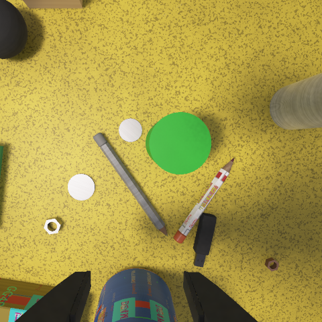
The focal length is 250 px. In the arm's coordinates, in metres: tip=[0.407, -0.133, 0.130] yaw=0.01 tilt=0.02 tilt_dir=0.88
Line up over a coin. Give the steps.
Coin: at (81, 186)
Going straight down, the gripper lands at: (136, 224)
Error right in the image ≈ -0.049 m
Error up in the image ≈ 0.033 m
Image right, in the arm's axes = (cos(yaw), sin(yaw)) = (cos(0.01), sin(0.01)) = (1.000, 0.010)
Image up, in the arm's axes = (-sin(yaw), cos(yaw)) = (-0.010, 1.000)
Move = error right × image right + error up × image up = -0.049 × (1.000, 0.010) + 0.033 × (-0.010, 1.000) = (-0.049, 0.033) m
Target = tip + move = (0.407, -0.133) + (-0.049, 0.033) = (0.358, -0.100) m
Distance to move = √((-0.049)² + 0.033²) = 0.059 m
Already lined up (within 0.02 m)? 0.059 ≥ 0.02, so no
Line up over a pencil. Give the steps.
Pencil: at (130, 182)
Going straight down, the gripper lands at: (136, 224)
Error right in the image ≈ -0.006 m
Error up in the image ≈ 0.038 m
Image right, in the arm's axes = (cos(yaw), sin(yaw)) = (cos(0.01), sin(0.01)) = (1.000, 0.010)
Image up, in the arm's axes = (-sin(yaw), cos(yaw)) = (-0.010, 1.000)
Move = error right × image right + error up × image up = -0.006 × (1.000, 0.010) + 0.038 × (-0.010, 1.000) = (-0.006, 0.038) m
Target = tip + move = (0.407, -0.133) + (-0.006, 0.038) = (0.401, -0.095) m
Distance to move = √((-0.006)² + 0.038²) = 0.038 m
Already lined up (within 0.02 m)? 0.038 ≥ 0.02, so no
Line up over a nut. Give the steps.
Nut: at (51, 229)
Going straight down, the gripper lands at: (136, 224)
Error right in the image ≈ -0.075 m
Error up in the image ≈ -0.004 m
Image right, in the arm's axes = (cos(yaw), sin(yaw)) = (cos(0.01), sin(0.01)) = (1.000, 0.010)
Image up, in the arm's axes = (-sin(yaw), cos(yaw)) = (-0.010, 1.000)
Move = error right × image right + error up × image up = -0.075 × (1.000, 0.010) + (-0.004) × (-0.010, 1.000) = (-0.075, -0.005) m
Target = tip + move = (0.407, -0.133) + (-0.075, -0.005) = (0.332, -0.138) m
Distance to move = √((-0.075)² + (-0.005)²) = 0.075 m
Already lined up (within 0.02 m)? 0.075 ≥ 0.02, so no
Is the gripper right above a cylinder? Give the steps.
Cylinder: at (179, 143)
Going straight down, the gripper lands at: (136, 224)
Error right in the image ≈ 0.027 m
Error up in the image ≈ 0.073 m
Image right, in the arm's axes = (cos(yaw), sin(yaw)) = (cos(0.01), sin(0.01)) = (1.000, 0.010)
Image up, in the arm's axes = (-sin(yaw), cos(yaw)) = (-0.010, 1.000)
Move = error right × image right + error up × image up = 0.027 × (1.000, 0.010) + 0.073 × (-0.010, 1.000) = (0.026, 0.073) m
Target = tip + move = (0.407, -0.133) + (0.026, 0.073) = (0.433, -0.060) m
Distance to move = √(0.026² + 0.073²) = 0.077 m
Lined up (within 0.02 m)? 0.077 ≥ 0.02, so no
